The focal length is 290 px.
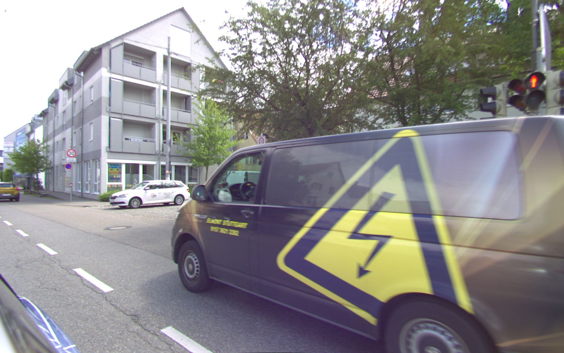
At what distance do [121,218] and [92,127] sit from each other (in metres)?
15.6

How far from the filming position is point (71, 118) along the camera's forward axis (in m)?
29.4

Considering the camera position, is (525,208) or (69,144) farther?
(69,144)

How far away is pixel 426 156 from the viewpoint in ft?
6.82

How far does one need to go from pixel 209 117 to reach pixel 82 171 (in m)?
12.0

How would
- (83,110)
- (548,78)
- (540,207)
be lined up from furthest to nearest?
(83,110), (548,78), (540,207)

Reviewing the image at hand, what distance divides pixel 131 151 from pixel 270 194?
22645 millimetres

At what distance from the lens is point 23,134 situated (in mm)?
57076

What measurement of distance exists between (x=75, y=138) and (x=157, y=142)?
10.6 m

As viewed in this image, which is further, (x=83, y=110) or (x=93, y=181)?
(x=83, y=110)

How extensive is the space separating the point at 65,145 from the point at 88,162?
1188 centimetres

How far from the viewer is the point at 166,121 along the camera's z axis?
21.1 metres

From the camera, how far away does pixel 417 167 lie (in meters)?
2.08

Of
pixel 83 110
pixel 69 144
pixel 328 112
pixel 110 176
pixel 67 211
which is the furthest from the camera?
pixel 69 144

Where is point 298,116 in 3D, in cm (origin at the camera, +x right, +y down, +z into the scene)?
(69, -189, 964)

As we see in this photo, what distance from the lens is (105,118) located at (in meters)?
21.6

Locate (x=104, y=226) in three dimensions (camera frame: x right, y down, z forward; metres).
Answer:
(-5.65, 1.63, 9.54)

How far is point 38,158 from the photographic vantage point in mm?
31922

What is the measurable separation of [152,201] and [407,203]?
51.1 feet

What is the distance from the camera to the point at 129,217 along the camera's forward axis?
39.3ft

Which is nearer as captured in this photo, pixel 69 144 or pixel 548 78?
pixel 548 78

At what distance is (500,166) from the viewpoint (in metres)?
1.79

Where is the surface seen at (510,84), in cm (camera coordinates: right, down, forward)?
(427, -162, 537)
